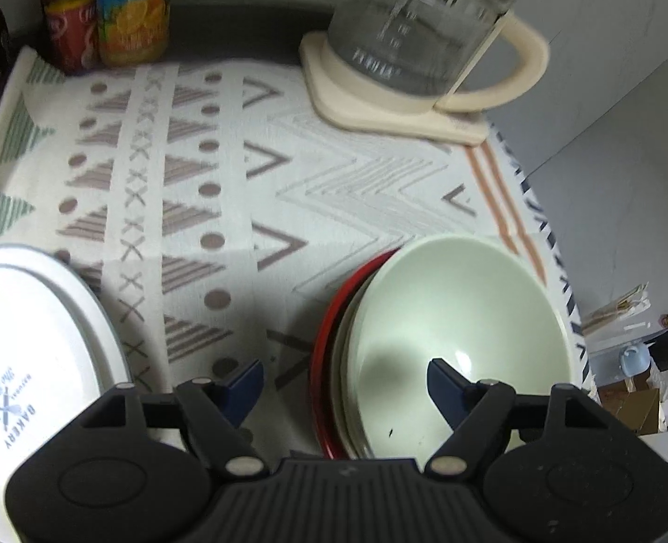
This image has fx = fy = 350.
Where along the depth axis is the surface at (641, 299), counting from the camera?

I'd estimate 50.4 cm.

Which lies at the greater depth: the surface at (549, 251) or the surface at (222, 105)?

The surface at (549, 251), I'd say.

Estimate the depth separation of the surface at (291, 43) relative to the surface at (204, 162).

Something like 8.3 cm.

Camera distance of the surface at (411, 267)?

It's 18.0 cm away.

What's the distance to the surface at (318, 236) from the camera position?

The depth is 27.0 cm.

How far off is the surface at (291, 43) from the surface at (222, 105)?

About 13.8 cm apart.

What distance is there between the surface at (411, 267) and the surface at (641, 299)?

Around 67.6 cm, point to point.

